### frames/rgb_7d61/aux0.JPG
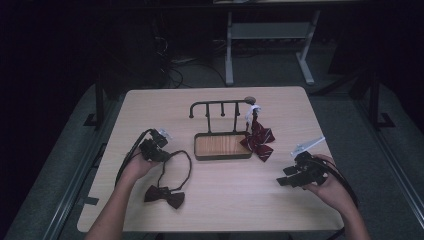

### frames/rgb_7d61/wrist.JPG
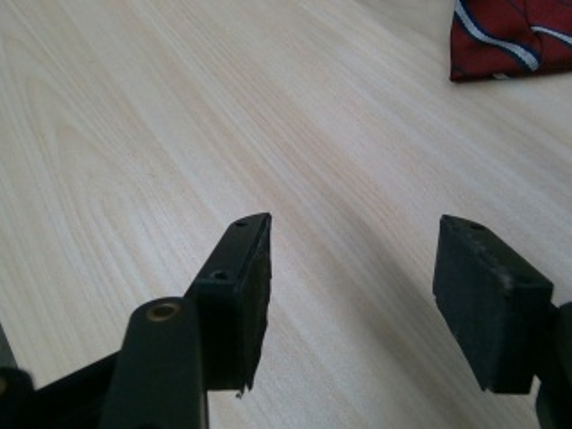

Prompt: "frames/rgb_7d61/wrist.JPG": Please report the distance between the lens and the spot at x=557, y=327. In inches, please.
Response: 2.5 inches

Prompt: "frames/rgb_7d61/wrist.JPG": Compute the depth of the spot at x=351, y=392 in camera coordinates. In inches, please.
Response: 5.2 inches

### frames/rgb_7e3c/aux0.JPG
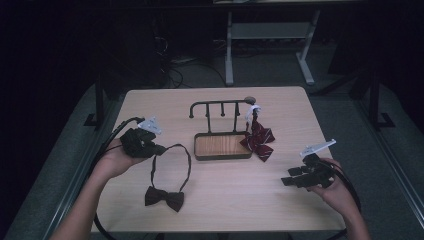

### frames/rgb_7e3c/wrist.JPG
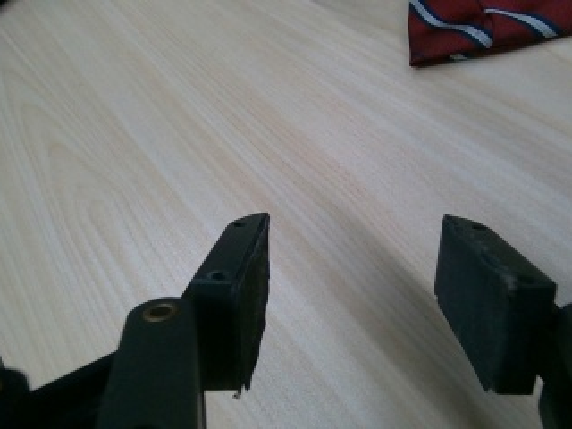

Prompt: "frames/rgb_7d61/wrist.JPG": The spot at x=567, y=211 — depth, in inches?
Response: 5.0 inches

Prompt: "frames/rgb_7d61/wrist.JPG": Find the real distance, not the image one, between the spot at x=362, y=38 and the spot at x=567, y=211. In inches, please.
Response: 4.2 inches

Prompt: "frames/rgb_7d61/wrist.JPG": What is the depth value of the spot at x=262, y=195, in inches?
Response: 6.4 inches

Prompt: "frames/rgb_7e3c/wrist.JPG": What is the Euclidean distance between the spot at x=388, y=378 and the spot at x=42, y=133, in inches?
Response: 8.6 inches

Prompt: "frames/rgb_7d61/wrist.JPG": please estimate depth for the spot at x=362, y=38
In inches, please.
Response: 6.6 inches

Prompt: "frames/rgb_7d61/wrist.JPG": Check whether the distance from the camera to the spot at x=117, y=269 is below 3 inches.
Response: No

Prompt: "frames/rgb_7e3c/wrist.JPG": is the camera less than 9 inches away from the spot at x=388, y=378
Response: Yes

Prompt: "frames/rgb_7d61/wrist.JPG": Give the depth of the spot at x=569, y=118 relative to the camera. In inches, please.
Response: 5.3 inches

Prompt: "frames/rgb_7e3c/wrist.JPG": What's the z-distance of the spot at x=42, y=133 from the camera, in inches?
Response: 8.8 inches

